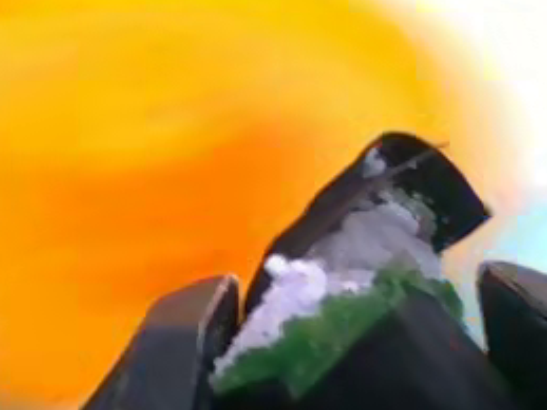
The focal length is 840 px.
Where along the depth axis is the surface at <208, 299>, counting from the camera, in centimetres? 8.9 cm.
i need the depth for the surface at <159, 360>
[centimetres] 7.4 cm.
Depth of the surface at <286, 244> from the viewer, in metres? 0.091 m.
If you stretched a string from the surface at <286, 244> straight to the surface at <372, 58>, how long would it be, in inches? 7.6 in.
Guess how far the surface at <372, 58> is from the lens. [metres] 0.274 m.
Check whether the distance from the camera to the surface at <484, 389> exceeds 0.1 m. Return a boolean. False
